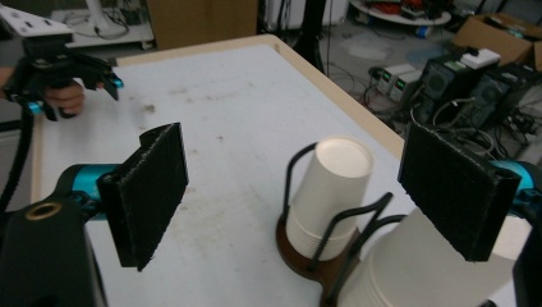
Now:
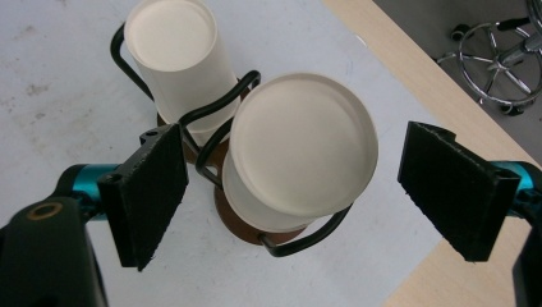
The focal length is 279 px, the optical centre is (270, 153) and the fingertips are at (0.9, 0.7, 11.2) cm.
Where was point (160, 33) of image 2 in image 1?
[336, 153]
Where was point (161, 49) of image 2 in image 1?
[337, 161]
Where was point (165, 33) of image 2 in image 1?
[339, 154]
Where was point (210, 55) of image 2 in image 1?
[365, 176]
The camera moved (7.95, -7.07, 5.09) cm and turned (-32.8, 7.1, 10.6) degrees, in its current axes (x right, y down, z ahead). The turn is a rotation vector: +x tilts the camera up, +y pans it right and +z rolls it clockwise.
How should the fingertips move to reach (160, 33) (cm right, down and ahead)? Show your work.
Same point in image 1: (336, 153)
Lens distortion: small
Without the rotation = (336, 153) rotated by (32.8, -7.1, -10.6) degrees = (291, -36)
Shift in x = 291 - 160 = 131 px
Pixels from centre = 291 - 270 = 21 px
Depth = (focal length * move right - pixels from centre * move ahead) / shift = (279 * 7.95 - 21 * 5.09) / 131 = (2218.05 - 106.89) / 131 = 2111.16 / 131 = 16.1 cm
Right of the camera = (x - centre x) * depth / focal length = (160 - 270) * 16.1 / 279 = -6.3 cm
Down from the camera = (y - centre y) * depth / focal length = (33 - 153) * 16.1 / 279 = -6.9 cm
From the fingertips = (right, down, depth) - fingertips = (-6.3, -6.9, 16.1) - (0.9, 0.7, 11.2) = (-7.2, -7.6, 4.9) cm
Would closing now pinch that exact spot? no
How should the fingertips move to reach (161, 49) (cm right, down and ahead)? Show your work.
Same point in image 1: (337, 161)
Lens distortion: small
Without the rotation = (337, 161) rotated by (32.8, -7.1, -10.6) degrees = (293, -25)
Shift in x = 293 - 161 = 132 px
Pixels from centre = 293 - 270 = 23 px
Depth = (focal length * move right - pixels from centre * move ahead) / shift = (279 * 7.95 - 23 * 5.09) / 132 = (2218.05 - 117.07) / 132 = 2100.98 / 132 = 15.9 cm
Right of the camera = (x - centre x) * depth / focal length = (161 - 270) * 15.9 / 279 = -6.2 cm
Down from the camera = (y - centre y) * depth / focal length = (49 - 153) * 15.9 / 279 = -5.9 cm
From the fingertips = (right, down, depth) - fingertips = (-6.2, -5.9, 15.9) - (0.9, 0.7, 11.2) = (-7.1, -6.6, 4.7) cm
Would closing now pinch that exact spot? no
